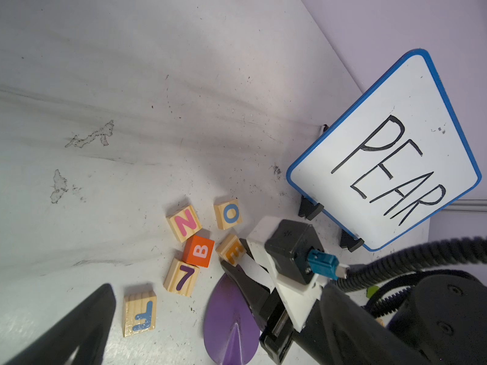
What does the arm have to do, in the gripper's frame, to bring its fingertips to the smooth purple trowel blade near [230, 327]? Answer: right by 11 mm / down by 164 mm / forward by 78 mm
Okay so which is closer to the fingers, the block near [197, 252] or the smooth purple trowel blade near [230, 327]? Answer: block
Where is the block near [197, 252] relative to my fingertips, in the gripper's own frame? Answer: left by 26 mm / down by 87 mm / forward by 111 mm
